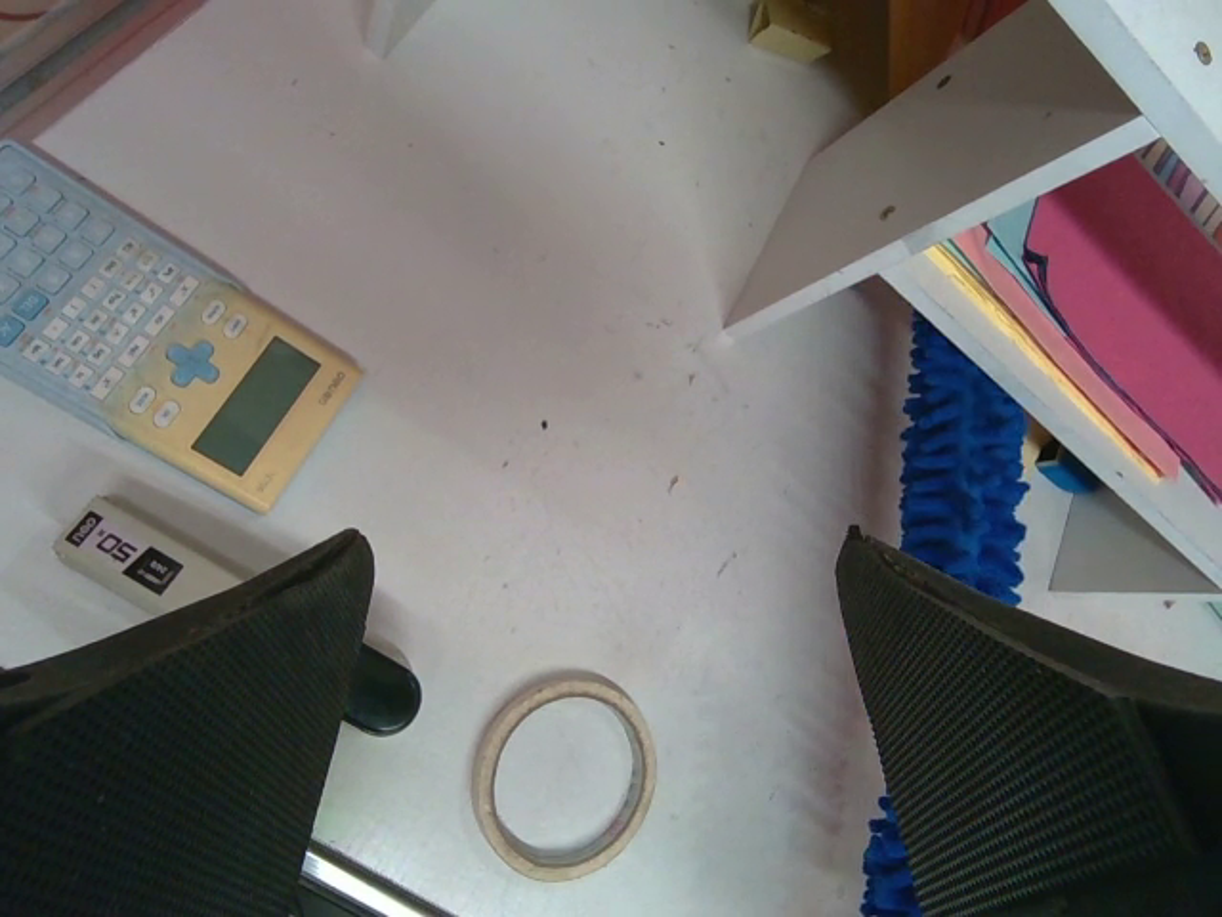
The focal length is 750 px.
Depth comparison of the tape roll and the calculator: the farther is the tape roll.
In reality, the tape roll is 9 cm wide.
Straight-line distance, the tape roll located at (537, 864) to the calculator located at (134, 335): 29 cm.
